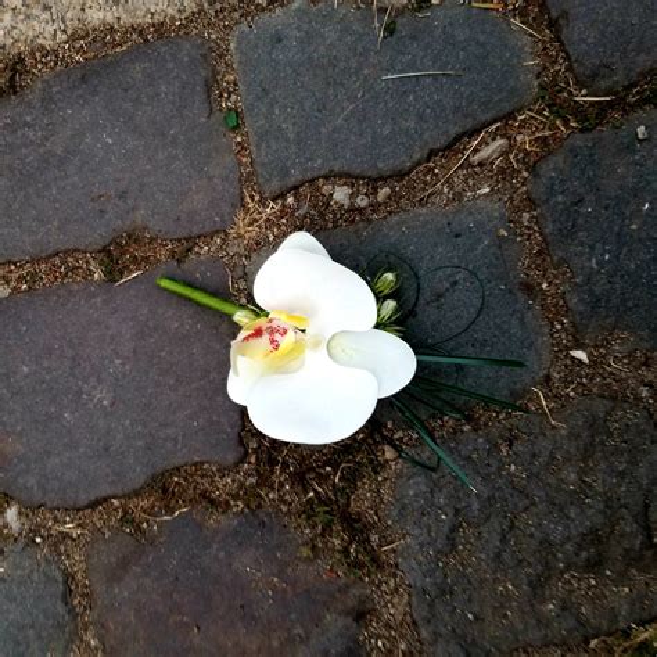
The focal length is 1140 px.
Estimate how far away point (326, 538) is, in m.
0.536
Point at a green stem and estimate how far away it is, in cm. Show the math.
Position in the image: (198, 297)
Edges: (155, 280), (247, 309)
Size in pixels = √((247 − 155)² + (309 − 280)²) = 96 px
Physical size ≈ 4.5 cm
Distance = focal length × physical size / size in pixels = 1140 × 4.5 / 96 = 53.4 cm
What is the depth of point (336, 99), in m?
0.538
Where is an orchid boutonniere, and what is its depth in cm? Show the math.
Position in the image: (325, 349)
Edges: (158, 280), (516, 408)
Size in pixels = √((516 − 158)² + (408 − 280)²) = 380 px
Physical size ≈ 16.1 cm
Distance = focal length × physical size / size in pixels = 1140 × 16.1 / 380 = 48.3 cm
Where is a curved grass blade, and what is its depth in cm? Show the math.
Position in the image: (467, 394)
Edges: (413, 379), (526, 410)
Size in pixels = √((526 − 413)² + (410 − 379)²) = 117 px
Physical size ≈ 5.2 cm
Distance = focal length × physical size / size in pixels = 1140 × 5.2 / 117 = 50.7 cm
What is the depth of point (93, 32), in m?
0.563
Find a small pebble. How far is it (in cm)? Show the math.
Position in the image: (491, 151)
Edges: (471, 162), (507, 142)
Size in pixels = √((507 − 471)² + (162 − 142)²) = 41 px
Physical size ≈ 1.9 cm
Distance = focal length × physical size / size in pixels = 1140 × 1.9 / 41 = 52.8 cm
